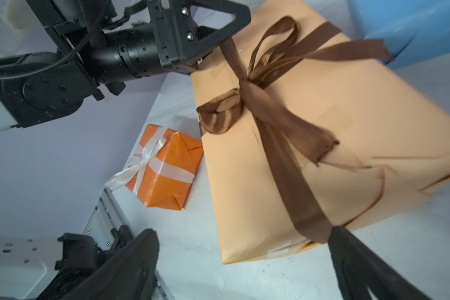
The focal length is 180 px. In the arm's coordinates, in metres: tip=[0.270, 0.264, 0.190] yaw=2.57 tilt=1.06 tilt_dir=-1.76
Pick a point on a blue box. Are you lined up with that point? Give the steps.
Blue box: pixel (432, 15)
Where the gripper would land, going straight down: (275, 237)
Error right in the image ≈ 0.150 m
Error up in the image ≈ 0.174 m
Image right, in the arm's axes = (cos(yaw), sin(yaw)) = (cos(2.57), sin(2.57)) = (-0.841, 0.541)
Image up, in the arm's axes = (-sin(yaw), cos(yaw)) = (-0.541, -0.841)
Move = error right · image right + error up · image up = 0.150 · (-0.841, 0.541) + 0.174 · (-0.541, -0.841) = (-0.220, -0.065) m
Goal = tip + move = (0.270, 0.264) + (-0.220, -0.065) = (0.050, 0.199) m
Distance to move = √((-0.220)² + (-0.065)²) = 0.229 m
Lined up (within 0.02 m)? 0.229 ≥ 0.02, so no
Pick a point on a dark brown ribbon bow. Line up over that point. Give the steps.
Dark brown ribbon bow: pixel (220, 112)
Where the gripper would land, going straight down: (275, 237)
Error right in the image ≈ -0.039 m
Error up in the image ≈ 0.097 m
Image right, in the arm's axes = (cos(yaw), sin(yaw)) = (cos(2.57), sin(2.57)) = (-0.841, 0.541)
Image up, in the arm's axes = (-sin(yaw), cos(yaw)) = (-0.541, -0.841)
Move = error right · image right + error up · image up = -0.039 · (-0.841, 0.541) + 0.097 · (-0.541, -0.841) = (-0.020, -0.103) m
Goal = tip + move = (0.270, 0.264) + (-0.020, -0.103) = (0.250, 0.161) m
Distance to move = √((-0.020)² + (-0.103)²) = 0.105 m
Lined up before the move (within 0.02 m)? 0.105 ≥ 0.02, so no
